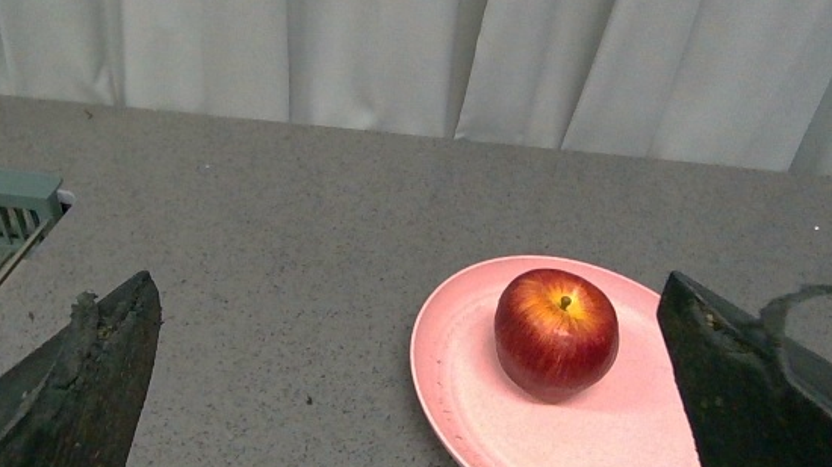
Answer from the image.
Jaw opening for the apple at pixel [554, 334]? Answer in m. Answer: 0.076 m or so.
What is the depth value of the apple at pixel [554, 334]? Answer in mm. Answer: It's 373 mm away.
